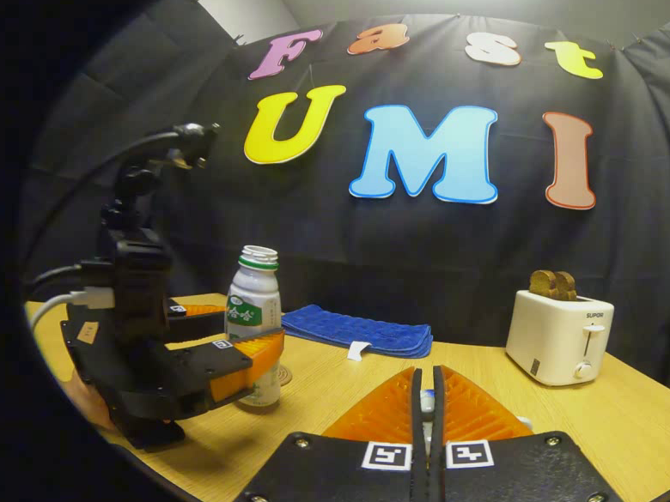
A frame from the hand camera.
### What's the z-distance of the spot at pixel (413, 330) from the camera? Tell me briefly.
From the viewpoint of this photo, the spot at pixel (413, 330) is 0.587 m away.

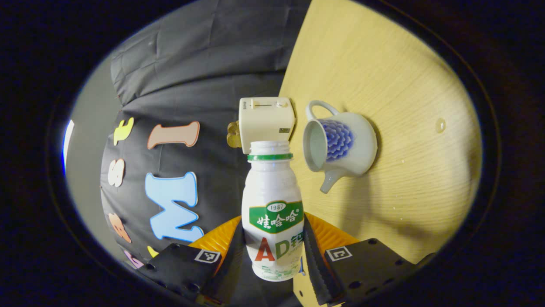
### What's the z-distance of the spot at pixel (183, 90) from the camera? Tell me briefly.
From the viewpoint of this photo, the spot at pixel (183, 90) is 0.639 m away.

